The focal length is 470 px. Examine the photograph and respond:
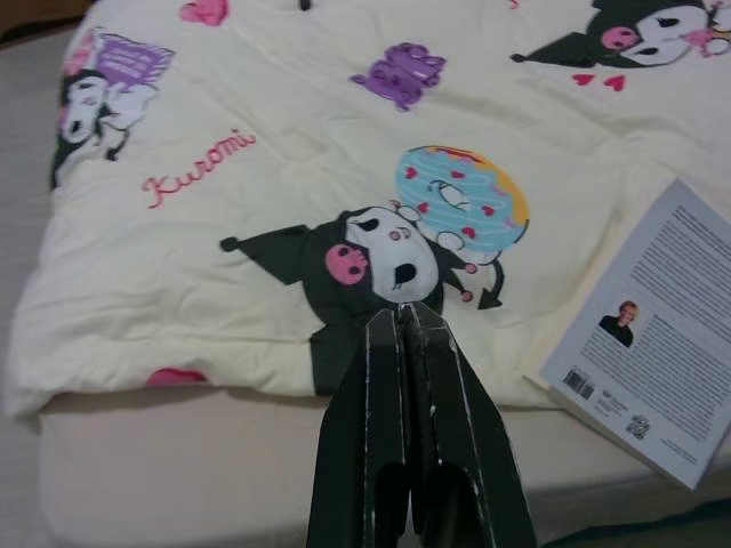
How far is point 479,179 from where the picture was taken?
0.46 meters

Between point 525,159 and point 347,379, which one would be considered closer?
point 347,379

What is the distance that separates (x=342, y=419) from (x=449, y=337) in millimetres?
25

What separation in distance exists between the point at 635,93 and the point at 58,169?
2.159 feet

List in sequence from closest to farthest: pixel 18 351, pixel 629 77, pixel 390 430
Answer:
pixel 390 430 → pixel 18 351 → pixel 629 77

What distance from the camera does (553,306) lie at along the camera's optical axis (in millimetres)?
401

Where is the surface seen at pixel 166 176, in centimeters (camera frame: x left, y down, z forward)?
(21.7, -10.5, 49.2)

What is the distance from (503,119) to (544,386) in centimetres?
28.7

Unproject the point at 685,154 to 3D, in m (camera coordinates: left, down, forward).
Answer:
(-0.294, -0.114, 0.442)

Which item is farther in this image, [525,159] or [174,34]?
[174,34]

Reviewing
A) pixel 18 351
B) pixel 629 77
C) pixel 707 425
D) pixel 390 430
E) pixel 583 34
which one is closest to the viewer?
pixel 390 430

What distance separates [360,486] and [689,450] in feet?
1.27

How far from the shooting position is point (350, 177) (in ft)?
1.55

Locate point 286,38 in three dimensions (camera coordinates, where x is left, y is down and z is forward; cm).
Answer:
(10.9, -30.0, 59.0)

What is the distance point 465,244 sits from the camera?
0.42 meters

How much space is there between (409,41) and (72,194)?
16.75 inches

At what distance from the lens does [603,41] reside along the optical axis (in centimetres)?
54.3

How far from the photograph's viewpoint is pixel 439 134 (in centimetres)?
49.8

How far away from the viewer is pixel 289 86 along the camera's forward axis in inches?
21.65

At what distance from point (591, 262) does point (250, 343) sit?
302 millimetres

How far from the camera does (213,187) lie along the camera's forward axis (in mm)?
479

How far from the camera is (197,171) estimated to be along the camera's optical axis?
0.49 m

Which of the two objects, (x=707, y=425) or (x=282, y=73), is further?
(x=282, y=73)
